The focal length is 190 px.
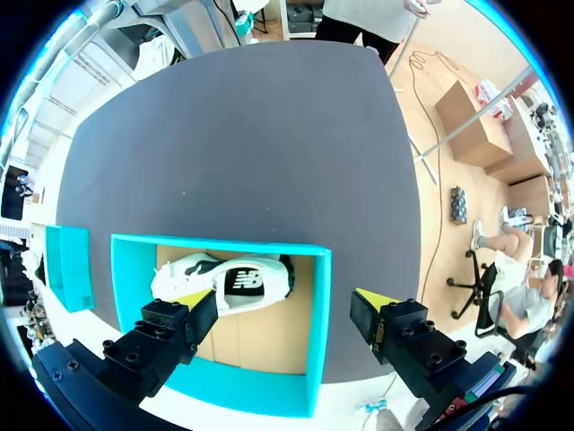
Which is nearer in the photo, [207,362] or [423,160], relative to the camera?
[207,362]

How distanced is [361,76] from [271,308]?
2.029 feet

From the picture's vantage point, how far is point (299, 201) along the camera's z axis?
1.183 feet

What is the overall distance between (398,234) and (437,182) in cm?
120.4

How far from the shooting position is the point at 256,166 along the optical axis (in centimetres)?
37.4

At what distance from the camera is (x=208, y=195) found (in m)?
0.375

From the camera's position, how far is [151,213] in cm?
38.4

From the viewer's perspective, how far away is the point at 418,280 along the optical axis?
12.84 inches

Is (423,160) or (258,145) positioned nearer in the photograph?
(258,145)

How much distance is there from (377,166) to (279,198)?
218 millimetres

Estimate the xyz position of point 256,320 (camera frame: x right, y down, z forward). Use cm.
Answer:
(-5.6, 19.8, 33.7)

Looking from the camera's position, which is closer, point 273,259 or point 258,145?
point 273,259

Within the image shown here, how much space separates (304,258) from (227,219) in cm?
16.8

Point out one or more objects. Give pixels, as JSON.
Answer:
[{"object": "shoe", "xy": [225, 283]}]

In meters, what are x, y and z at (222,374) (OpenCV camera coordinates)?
(-0.133, 0.330, 0.288)

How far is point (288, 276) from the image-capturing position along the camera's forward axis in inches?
10.83

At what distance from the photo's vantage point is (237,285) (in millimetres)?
304

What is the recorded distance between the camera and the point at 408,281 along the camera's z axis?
1.075 ft
